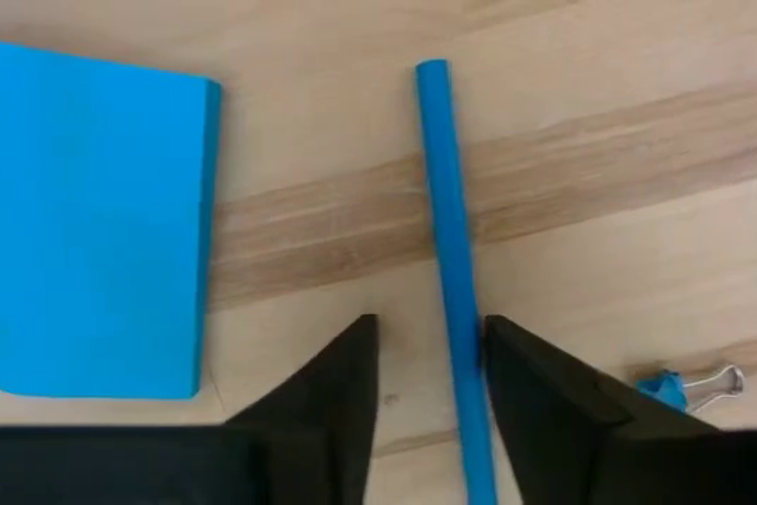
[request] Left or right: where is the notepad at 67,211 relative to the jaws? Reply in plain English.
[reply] To center on the notepad at 67,211, the arm must translate left.
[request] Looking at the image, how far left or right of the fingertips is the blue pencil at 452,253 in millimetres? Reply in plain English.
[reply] Measured left/right from the fingertips, the blue pencil at 452,253 sits 4 mm to the right.
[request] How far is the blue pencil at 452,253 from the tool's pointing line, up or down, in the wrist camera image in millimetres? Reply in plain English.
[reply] From the hand camera's perspective, the blue pencil at 452,253 is offset from the gripper centerline by 20 mm up.
